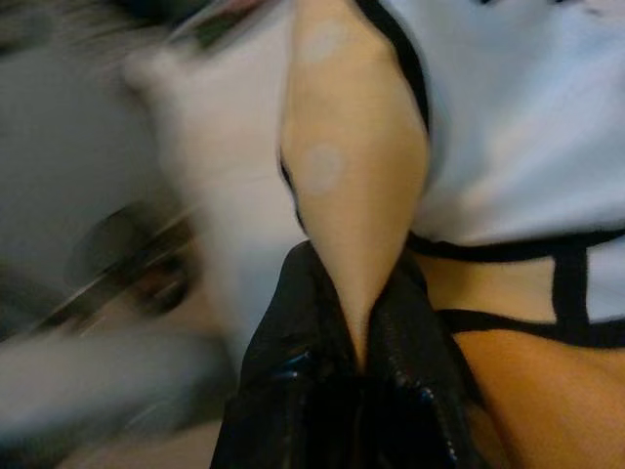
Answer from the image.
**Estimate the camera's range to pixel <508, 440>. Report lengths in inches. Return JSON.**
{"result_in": 2.7}

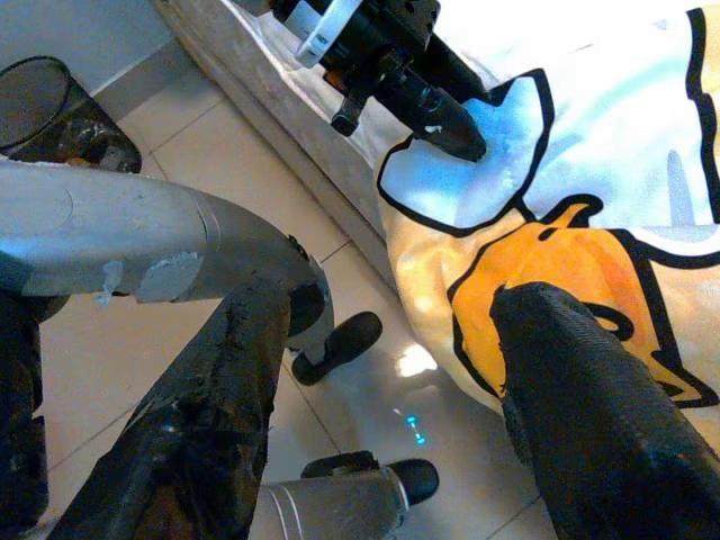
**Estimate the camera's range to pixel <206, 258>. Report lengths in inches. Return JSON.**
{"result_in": 13.5}

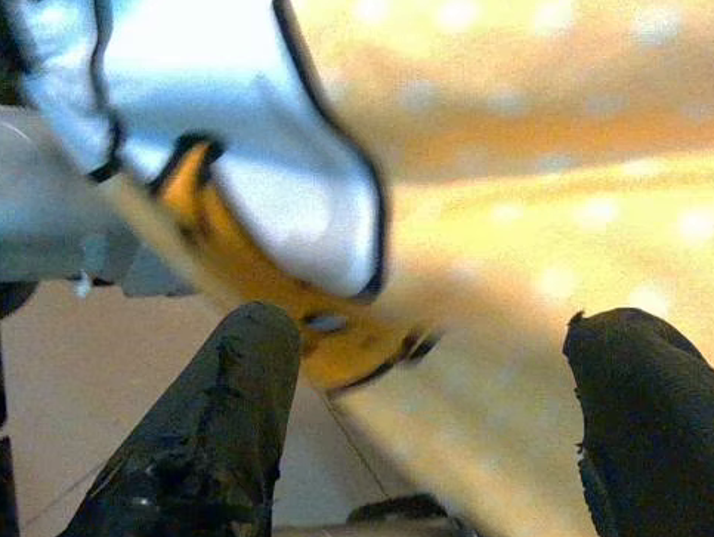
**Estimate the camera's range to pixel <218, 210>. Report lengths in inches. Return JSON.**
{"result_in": 8.9}

